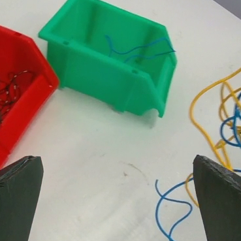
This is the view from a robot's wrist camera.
Tell me if the spot at (217, 185) is nearer to the camera than 8 cm. nope
Tell me if the spot at (96, 74) is nearer to the camera than 90 cm. yep
Tell me if the spot at (153, 105) is nearer to the camera than 81 cm. yep
Tell me if the spot at (33, 199) is nearer to the camera than 19 cm. yep
Tell me if the spot at (23, 107) is nearer to the camera than 20 cm. nope
